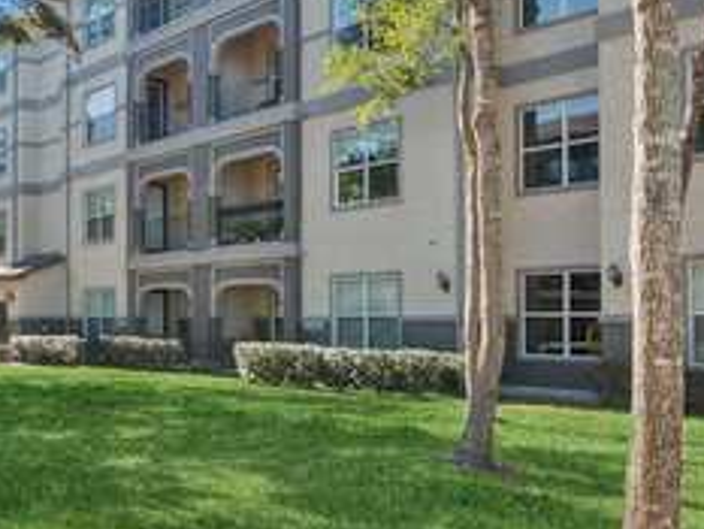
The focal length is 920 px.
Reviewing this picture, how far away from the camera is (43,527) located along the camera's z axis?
749cm

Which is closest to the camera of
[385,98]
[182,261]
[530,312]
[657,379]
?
[657,379]

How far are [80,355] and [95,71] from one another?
10162 millimetres

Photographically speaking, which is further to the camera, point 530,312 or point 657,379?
point 530,312

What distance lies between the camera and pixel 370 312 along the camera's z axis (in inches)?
872

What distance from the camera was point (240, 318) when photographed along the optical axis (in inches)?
1077

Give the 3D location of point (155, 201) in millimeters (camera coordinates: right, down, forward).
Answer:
(-6527, -2066, 29515)

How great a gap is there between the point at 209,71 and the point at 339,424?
1551 cm

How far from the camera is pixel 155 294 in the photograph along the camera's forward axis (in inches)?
1165

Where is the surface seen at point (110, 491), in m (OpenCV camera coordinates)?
(-2.50, 2.33, 9.04)

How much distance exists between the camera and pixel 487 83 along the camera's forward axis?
10524 mm

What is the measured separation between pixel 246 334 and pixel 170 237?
14.4 ft

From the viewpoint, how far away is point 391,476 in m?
10.0

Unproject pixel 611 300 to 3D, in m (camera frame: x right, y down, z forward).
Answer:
(4.54, 0.71, 17.89)

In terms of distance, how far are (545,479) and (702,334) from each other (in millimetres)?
8112

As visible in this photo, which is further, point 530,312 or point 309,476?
point 530,312

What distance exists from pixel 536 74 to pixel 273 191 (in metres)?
9.36

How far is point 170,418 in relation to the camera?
578 inches

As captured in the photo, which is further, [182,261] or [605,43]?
[182,261]

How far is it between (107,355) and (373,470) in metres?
19.2

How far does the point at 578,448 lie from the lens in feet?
40.5

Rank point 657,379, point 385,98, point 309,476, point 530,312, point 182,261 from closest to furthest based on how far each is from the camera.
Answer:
point 657,379, point 309,476, point 385,98, point 530,312, point 182,261

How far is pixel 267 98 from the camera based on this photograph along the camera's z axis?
25.6 meters
